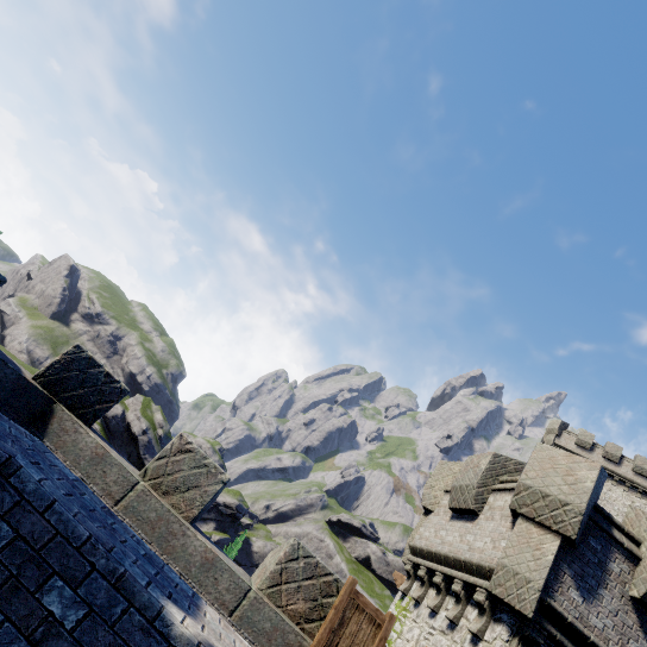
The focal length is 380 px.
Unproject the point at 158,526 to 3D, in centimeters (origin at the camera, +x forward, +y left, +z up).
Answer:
(652, 285, -354)

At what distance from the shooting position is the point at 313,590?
22.3ft

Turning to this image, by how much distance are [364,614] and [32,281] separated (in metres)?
97.1

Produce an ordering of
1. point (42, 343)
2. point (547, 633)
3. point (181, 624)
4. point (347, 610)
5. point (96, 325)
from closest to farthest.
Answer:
point (181, 624)
point (347, 610)
point (547, 633)
point (42, 343)
point (96, 325)

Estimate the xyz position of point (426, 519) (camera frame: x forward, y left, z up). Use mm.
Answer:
(12620, -3509, -6702)

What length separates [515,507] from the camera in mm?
8520

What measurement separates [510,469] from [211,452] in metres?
64.7

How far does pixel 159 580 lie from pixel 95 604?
1.70ft

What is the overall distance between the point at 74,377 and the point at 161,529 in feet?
10.7

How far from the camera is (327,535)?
63.9 meters

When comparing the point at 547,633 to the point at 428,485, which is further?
the point at 428,485

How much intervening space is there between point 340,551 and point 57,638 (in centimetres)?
6981

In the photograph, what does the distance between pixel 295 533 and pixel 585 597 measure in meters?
68.5

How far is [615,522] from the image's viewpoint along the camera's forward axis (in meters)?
8.37

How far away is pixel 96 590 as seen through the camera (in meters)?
2.93

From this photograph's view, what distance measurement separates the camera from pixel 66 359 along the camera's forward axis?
7.27 metres

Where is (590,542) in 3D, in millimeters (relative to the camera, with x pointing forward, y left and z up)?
(8047, -5860, -4842)

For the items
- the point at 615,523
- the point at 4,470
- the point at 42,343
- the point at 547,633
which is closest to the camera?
the point at 4,470

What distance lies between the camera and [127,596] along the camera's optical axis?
9.69 ft

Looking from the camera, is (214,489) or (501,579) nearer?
(214,489)

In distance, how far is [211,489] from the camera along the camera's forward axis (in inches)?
283

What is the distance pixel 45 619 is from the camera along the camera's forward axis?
2807mm
